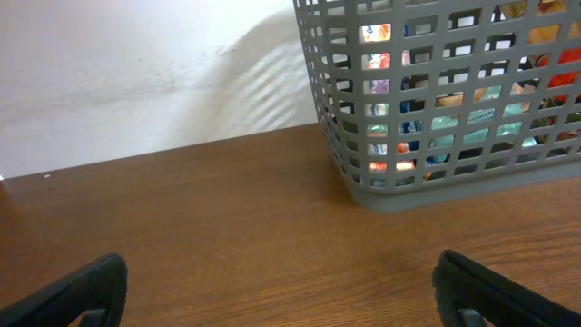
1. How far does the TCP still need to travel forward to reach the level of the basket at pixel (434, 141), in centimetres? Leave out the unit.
21.7
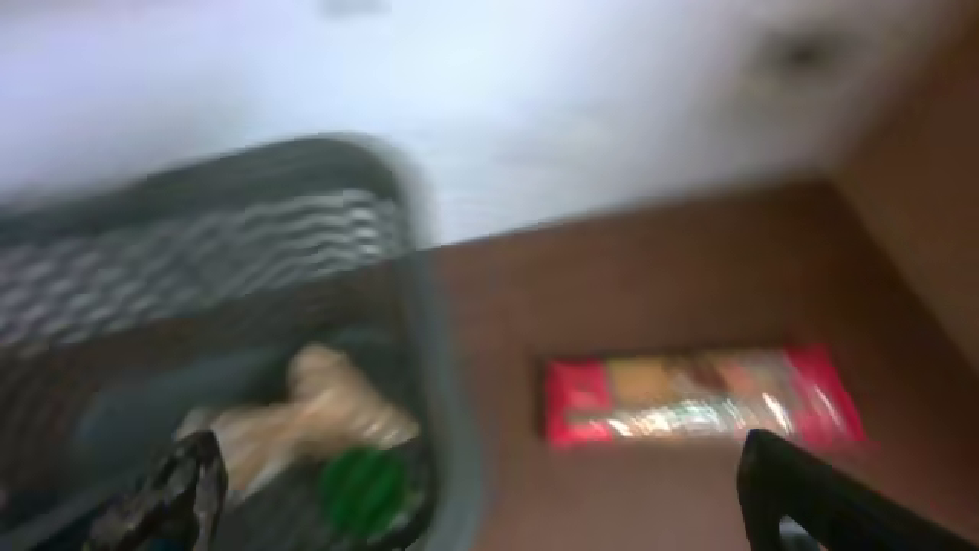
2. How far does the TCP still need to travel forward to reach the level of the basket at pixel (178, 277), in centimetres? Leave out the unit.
30.6
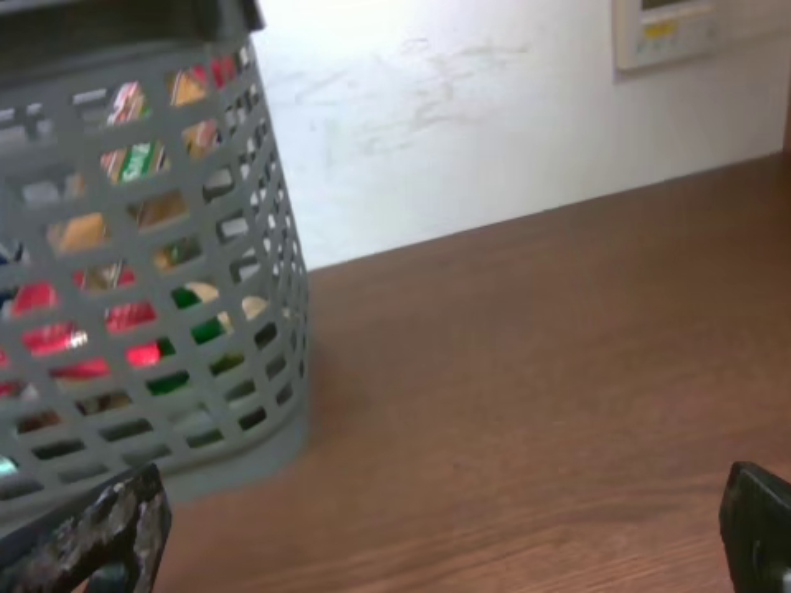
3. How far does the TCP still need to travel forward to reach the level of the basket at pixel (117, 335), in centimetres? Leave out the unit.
15.5
